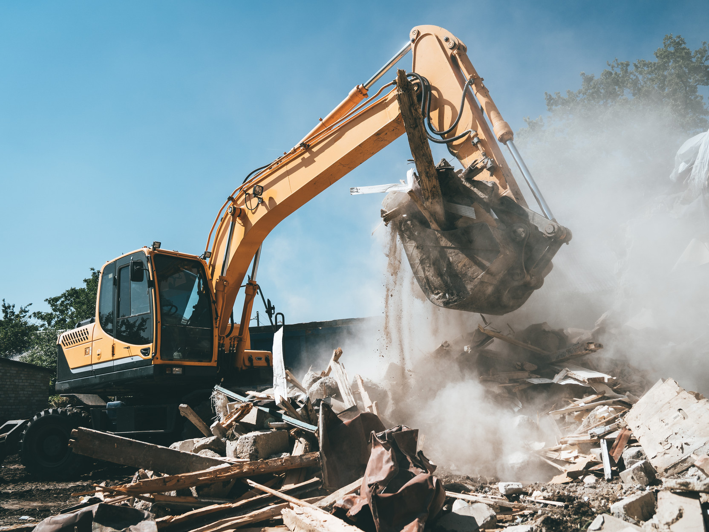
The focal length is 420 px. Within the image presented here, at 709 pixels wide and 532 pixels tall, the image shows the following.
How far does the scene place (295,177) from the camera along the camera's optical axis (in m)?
6.45

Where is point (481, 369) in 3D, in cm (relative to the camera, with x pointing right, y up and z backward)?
(203, -166, -682)

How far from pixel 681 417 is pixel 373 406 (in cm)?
324

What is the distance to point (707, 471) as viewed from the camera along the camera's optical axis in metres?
3.18

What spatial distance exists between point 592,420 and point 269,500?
4.07 meters

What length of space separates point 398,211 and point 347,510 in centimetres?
333

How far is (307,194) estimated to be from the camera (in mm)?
6467

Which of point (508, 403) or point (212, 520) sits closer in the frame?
point (212, 520)

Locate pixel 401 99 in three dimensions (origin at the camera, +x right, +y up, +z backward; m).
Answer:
(0.49, 1.73, -4.40)

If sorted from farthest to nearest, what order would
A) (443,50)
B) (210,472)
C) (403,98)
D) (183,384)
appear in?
(183,384)
(443,50)
(403,98)
(210,472)

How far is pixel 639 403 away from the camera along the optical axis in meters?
4.98

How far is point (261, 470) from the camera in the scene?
396cm

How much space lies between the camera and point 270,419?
4.88m

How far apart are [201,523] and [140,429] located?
3531mm

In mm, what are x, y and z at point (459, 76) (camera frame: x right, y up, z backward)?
(1349, 2429, -5424)

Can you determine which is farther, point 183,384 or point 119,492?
point 183,384

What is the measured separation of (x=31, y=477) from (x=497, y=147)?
8.28m

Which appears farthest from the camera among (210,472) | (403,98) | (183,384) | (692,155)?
(692,155)

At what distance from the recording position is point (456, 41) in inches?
215

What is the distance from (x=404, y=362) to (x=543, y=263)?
3.10 metres

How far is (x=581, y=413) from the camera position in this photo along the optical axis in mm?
5669

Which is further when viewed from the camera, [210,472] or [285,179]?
[285,179]

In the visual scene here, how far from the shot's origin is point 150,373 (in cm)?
594
